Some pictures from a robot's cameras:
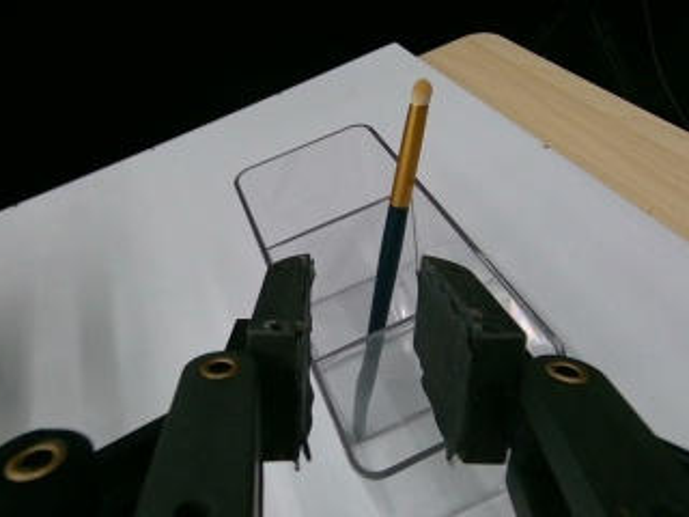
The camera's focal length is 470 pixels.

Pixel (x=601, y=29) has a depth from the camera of 117.7cm.
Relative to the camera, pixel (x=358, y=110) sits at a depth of 39.0cm.
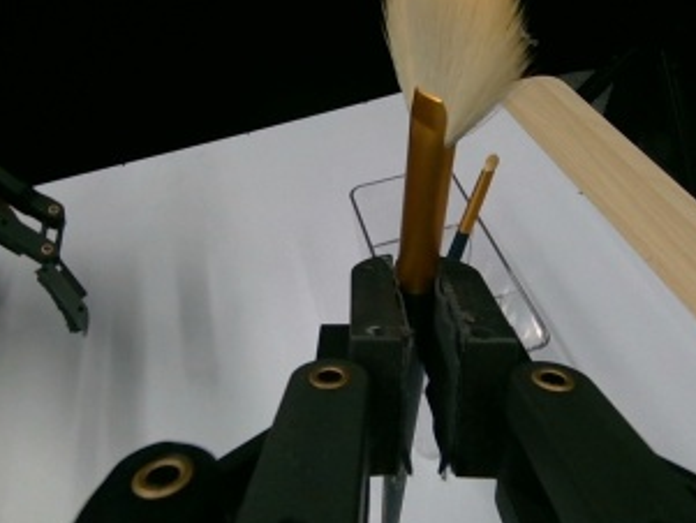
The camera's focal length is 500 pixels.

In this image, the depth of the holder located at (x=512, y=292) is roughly 24.3cm.
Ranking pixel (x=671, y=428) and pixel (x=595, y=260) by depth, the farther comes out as pixel (x=595, y=260).
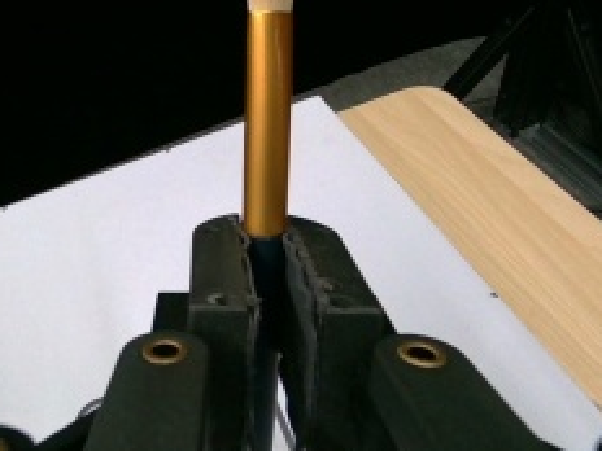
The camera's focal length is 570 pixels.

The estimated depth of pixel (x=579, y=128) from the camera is 139.4cm.
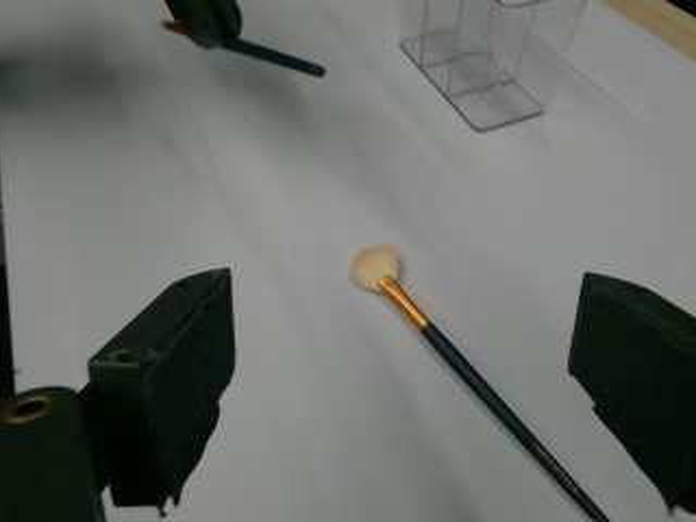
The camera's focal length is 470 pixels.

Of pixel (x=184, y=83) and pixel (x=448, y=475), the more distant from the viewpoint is pixel (x=184, y=83).
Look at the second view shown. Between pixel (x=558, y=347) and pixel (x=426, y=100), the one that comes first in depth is pixel (x=426, y=100).
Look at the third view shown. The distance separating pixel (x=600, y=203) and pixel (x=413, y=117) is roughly 101.5cm.
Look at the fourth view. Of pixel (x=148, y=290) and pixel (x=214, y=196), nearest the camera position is pixel (x=148, y=290).
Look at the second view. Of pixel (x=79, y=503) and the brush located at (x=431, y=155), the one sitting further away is pixel (x=79, y=503).
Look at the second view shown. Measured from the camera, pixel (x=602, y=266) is 36.2cm away.
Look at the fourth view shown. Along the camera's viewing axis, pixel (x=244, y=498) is 19.5cm out.
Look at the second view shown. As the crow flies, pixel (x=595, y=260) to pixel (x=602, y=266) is 0.7cm.
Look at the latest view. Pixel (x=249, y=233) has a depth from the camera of 27.7cm.
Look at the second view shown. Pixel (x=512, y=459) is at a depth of 7.0cm.
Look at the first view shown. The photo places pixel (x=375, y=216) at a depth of 18.0cm.
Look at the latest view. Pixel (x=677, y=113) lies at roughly 32.9cm from the camera.
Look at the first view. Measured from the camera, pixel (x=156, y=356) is 26.7cm away.
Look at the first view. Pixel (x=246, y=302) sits 28.1cm from the camera.
